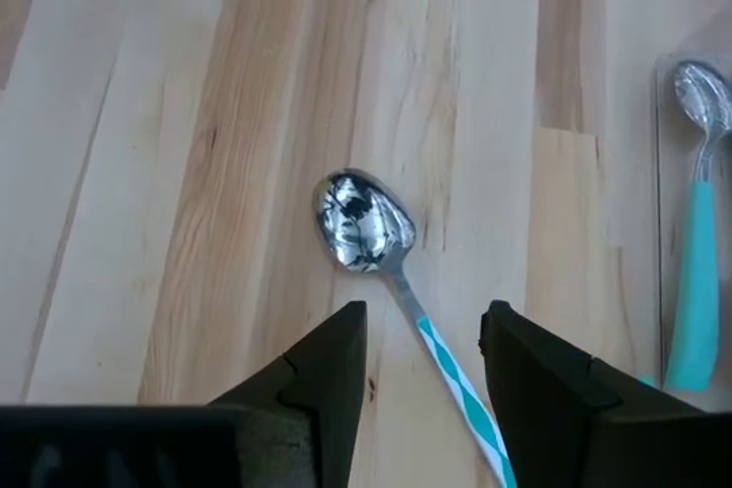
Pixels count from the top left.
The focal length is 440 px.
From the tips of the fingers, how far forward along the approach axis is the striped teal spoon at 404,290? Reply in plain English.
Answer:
Roughly 9.3cm ahead of the tips.
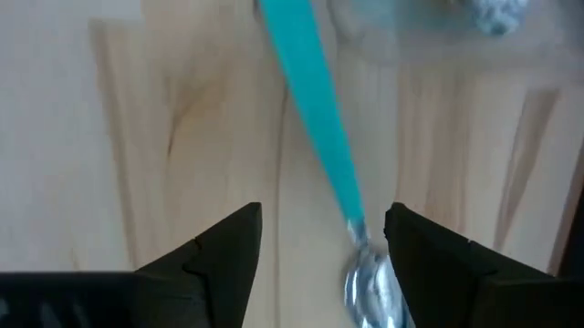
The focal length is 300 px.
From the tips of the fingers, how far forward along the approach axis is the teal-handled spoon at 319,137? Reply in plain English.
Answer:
Roughly 4.1cm ahead of the tips.
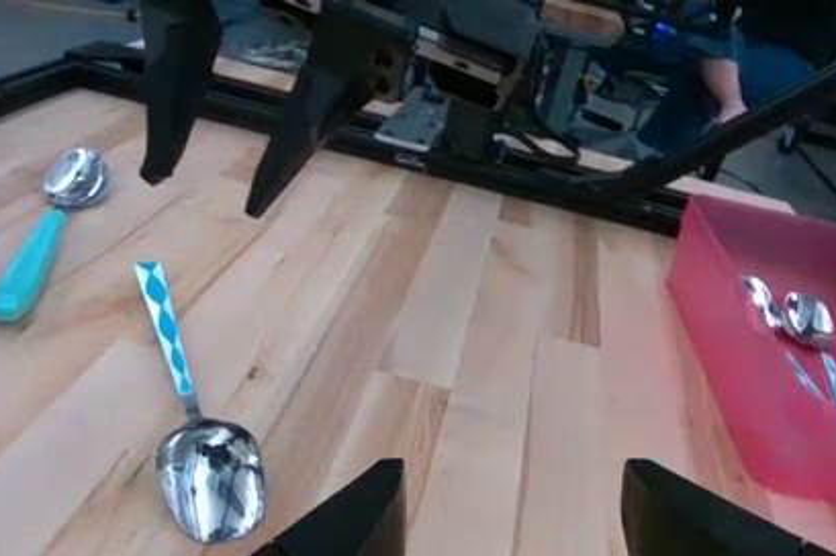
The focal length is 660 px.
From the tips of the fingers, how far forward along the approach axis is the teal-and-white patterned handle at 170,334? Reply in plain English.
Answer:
Roughly 23.0cm ahead of the tips.
